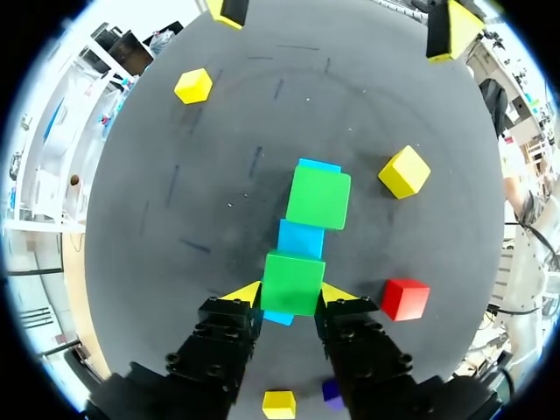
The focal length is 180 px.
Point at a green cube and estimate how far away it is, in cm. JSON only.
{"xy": [319, 192], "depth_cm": 9.2}
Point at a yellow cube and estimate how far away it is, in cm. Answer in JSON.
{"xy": [405, 174], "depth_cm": 11.9}
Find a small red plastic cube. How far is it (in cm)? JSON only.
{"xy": [405, 297], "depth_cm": 11.2}
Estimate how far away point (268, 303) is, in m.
0.087
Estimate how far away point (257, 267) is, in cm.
15.0
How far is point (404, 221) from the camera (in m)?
0.146
